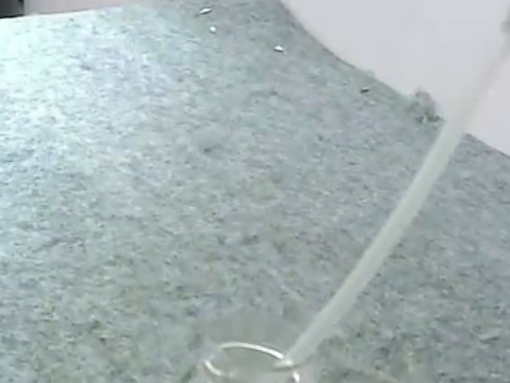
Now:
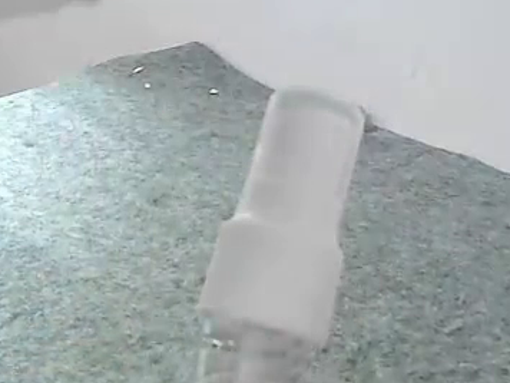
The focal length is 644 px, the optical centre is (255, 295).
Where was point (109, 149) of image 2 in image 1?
[166, 88]
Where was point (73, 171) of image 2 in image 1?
[128, 104]
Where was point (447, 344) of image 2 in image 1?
[481, 352]
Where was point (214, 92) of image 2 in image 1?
[279, 49]
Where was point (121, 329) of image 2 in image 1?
[159, 274]
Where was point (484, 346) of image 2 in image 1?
out of view
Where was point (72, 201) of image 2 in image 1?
[123, 134]
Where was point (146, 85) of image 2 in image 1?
[212, 28]
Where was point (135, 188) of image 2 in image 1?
[188, 133]
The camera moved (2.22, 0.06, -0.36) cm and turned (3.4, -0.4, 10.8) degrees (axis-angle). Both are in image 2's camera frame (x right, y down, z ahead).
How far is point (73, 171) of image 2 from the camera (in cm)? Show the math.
Match in image 1: (128, 104)
Lens distortion: small
Corrected for the turn = (128, 104) rotated by (-3.4, 0.4, -10.8) degrees = (105, 171)
Parallax in x = 105 - 73 = 32 px
Pixels from centre = 105 - 255 = -150 px
Depth = (focal length * move right - pixels from centre * move ahead) / parallax = (644 * 2.22 - (-150) * (-0.36)) / 32 = (1429.68 - 54) / 32 = 1375.68 / 32 = 43.0 cm
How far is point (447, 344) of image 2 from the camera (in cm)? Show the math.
Match in image 1: (481, 352)
Lens distortion: small
Corrected for the turn = (481, 352) rotated by (-3.4, 0.4, -10.8) degrees = (498, 346)
Parallax in x = 498 - 447 = 51 px
Pixels from centre = 498 - 255 = 243 px
Depth = (focal length * move right - pixels from centre * move ahead) / parallax = (644 * 2.22 - 243 * (-0.36)) / 51 = (1429.68 - (-87.48)) / 51 = 1517.16 / 51 = 29.7 cm
